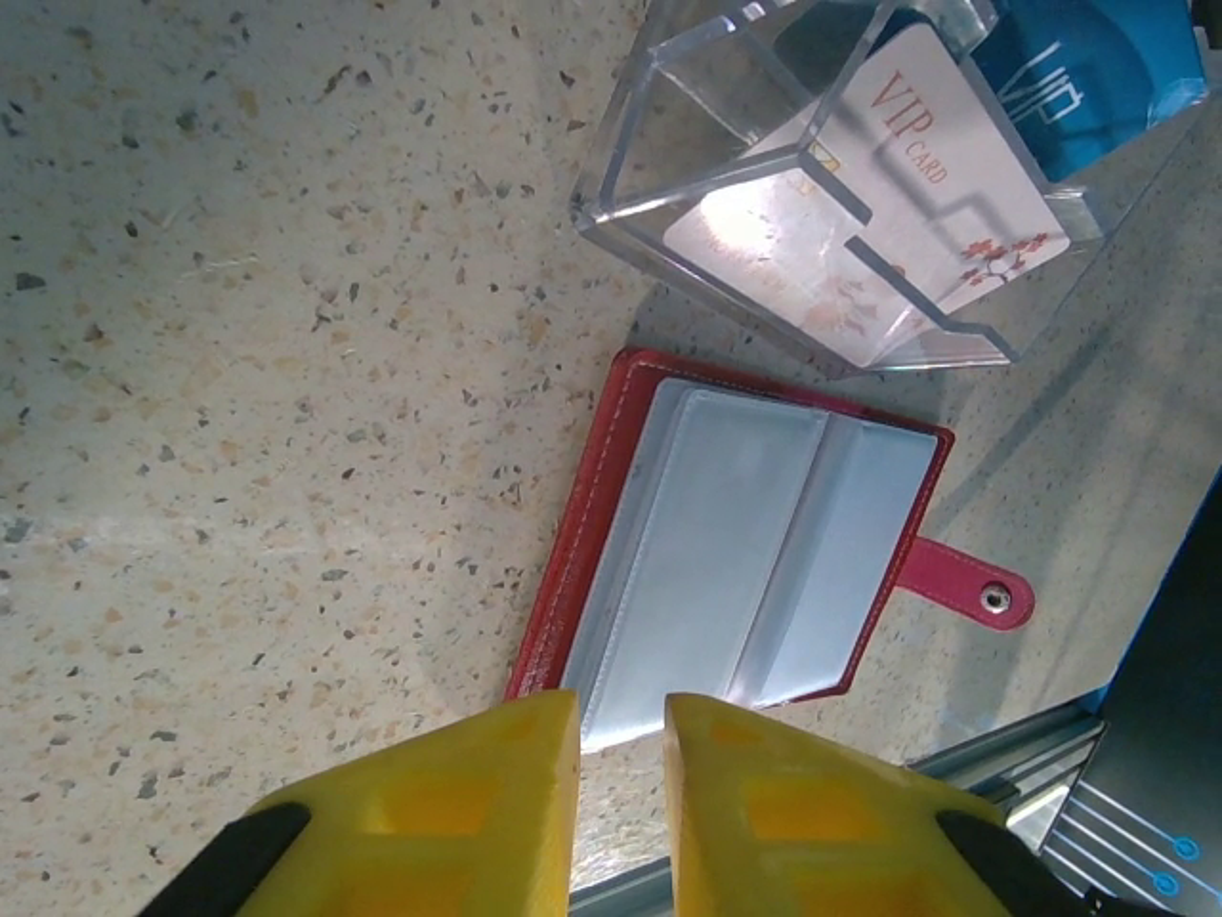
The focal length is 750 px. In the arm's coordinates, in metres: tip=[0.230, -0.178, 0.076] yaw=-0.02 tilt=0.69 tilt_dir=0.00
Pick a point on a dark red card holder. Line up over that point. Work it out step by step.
Dark red card holder: at (995, 597)
Going straight down, the gripper lands at: (397, 518)
Gap right in the image ≈ 0.197 m
Gap up in the image ≈ -0.090 m
Image right, in the arm's axes = (cos(yaw), sin(yaw)) = (cos(-0.02), sin(-0.02)) = (1.000, -0.020)
Image up, in the arm's axes = (-sin(yaw), cos(yaw)) = (0.020, 1.000)
Move = gap right * image right + gap up * image up = 0.197 * (1.000, -0.020) + (-0.090) * (0.020, 1.000) = (0.195, -0.094) m
Goal = tip + move = (0.230, -0.178) + (0.195, -0.094) = (0.425, -0.272) m
Distance to move = sqrt(0.195^2 + (-0.094)^2) = 0.216 m
Lined up to begin with (within 0.02 m)? 0.216 >= 0.02, so no
